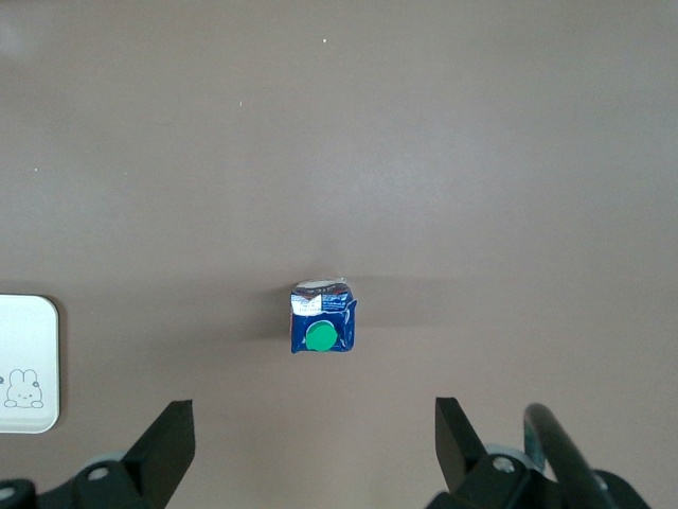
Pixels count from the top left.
The remaining forward travel before the fingers are even with the dark blue milk carton located at column 323, row 302 is 11.0in.
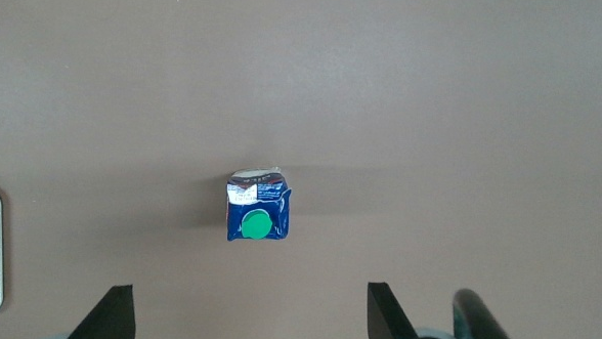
The remaining forward travel before the fingers are even with the dark blue milk carton located at column 257, row 191 is 10.9in.
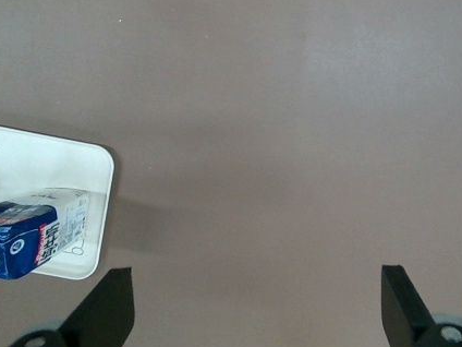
The remaining forward travel before the fingers are even with the dark blue milk carton located at column 7, row 238 is 9.4in.
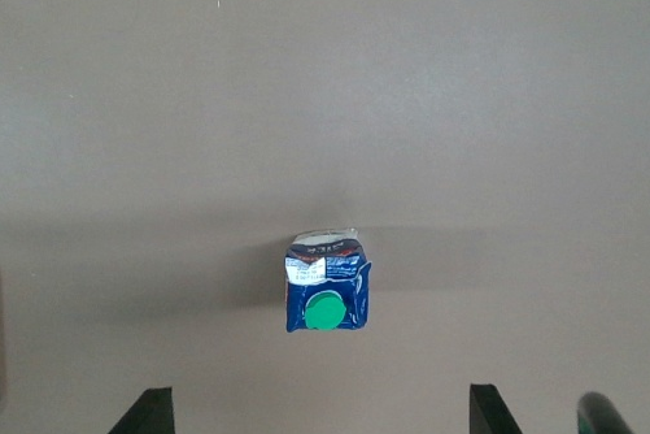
The remaining forward travel before the fingers are even with the dark blue milk carton located at column 327, row 264 is 10.0in.
